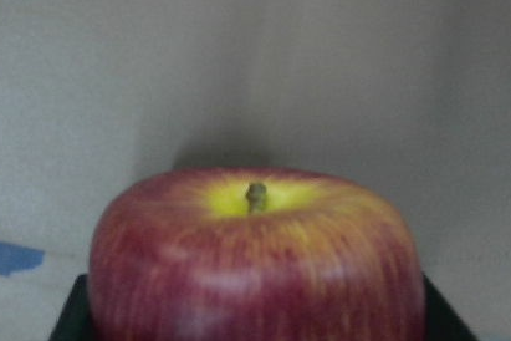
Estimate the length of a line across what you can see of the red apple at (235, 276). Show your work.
Actual size ≈ 6.9 cm
Edges: (88, 276), (422, 276)
Size in pixels = 422 - 88 = 334 px
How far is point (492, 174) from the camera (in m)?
0.173
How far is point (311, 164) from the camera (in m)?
0.172
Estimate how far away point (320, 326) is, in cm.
9.9
